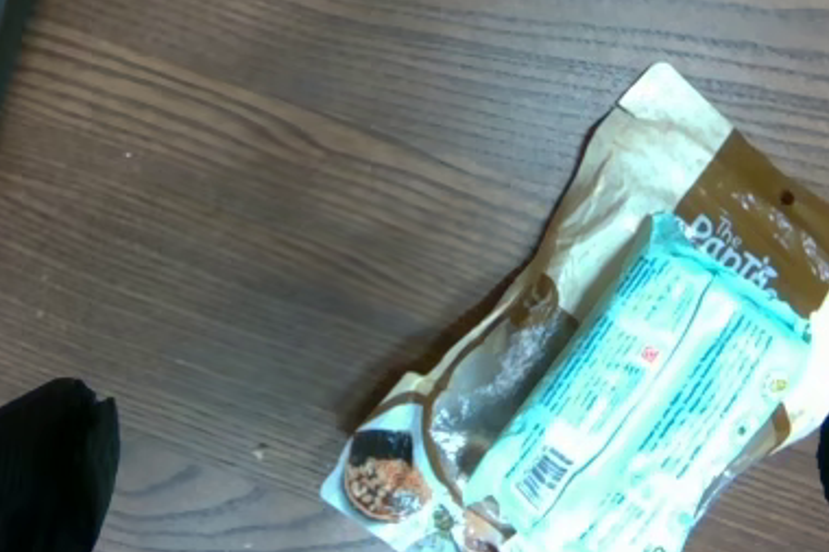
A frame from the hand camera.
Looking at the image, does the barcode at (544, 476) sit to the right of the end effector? Yep.
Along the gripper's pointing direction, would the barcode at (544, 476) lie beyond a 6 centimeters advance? Yep.
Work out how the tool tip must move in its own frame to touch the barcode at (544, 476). Right by 3.7 centimeters / down by 13.9 centimeters / forward by 11.0 centimeters.
